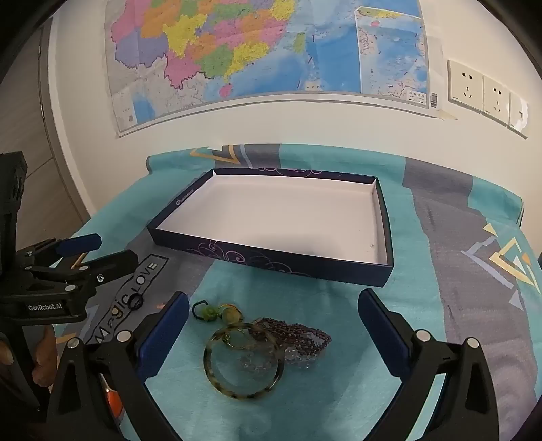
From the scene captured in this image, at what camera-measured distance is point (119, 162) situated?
2.100ft

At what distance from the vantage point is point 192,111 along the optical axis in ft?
1.378

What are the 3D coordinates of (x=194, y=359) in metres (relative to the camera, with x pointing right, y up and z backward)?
(-0.066, -0.105, -0.145)

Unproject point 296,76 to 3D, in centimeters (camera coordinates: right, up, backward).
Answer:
(4.7, 29.8, -30.5)

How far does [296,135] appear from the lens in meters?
0.387

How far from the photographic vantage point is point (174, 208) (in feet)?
0.967

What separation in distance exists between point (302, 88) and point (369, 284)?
1.164 feet

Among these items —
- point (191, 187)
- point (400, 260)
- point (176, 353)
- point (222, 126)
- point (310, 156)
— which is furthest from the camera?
point (222, 126)

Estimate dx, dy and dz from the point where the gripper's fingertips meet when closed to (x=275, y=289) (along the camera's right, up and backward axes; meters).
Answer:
(0.002, -0.016, -0.067)

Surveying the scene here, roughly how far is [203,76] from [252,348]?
0.513m

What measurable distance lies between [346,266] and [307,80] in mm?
342

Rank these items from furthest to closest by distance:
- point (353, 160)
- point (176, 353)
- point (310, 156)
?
point (310, 156), point (353, 160), point (176, 353)

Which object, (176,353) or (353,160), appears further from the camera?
(353,160)

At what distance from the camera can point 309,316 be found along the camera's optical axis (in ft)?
0.554

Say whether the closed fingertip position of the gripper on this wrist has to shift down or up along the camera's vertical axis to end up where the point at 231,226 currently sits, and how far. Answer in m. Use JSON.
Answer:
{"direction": "up", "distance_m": 0.047}

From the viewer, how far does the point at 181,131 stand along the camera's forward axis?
0.467 m

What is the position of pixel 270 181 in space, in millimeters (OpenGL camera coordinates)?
(-3, 91, -349)

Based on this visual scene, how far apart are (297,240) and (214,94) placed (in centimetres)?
38.3

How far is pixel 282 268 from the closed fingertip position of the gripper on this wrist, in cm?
7.4

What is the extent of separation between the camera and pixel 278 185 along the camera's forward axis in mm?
343

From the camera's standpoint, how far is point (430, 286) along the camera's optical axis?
0.166 meters

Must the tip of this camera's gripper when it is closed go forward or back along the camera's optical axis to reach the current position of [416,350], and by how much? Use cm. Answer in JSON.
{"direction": "back", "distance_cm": 7.3}

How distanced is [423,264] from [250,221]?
0.228 m

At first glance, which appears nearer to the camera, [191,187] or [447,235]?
[447,235]

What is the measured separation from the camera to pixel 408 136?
29.8cm

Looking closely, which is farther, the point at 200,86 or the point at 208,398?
the point at 200,86

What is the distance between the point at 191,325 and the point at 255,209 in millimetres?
187
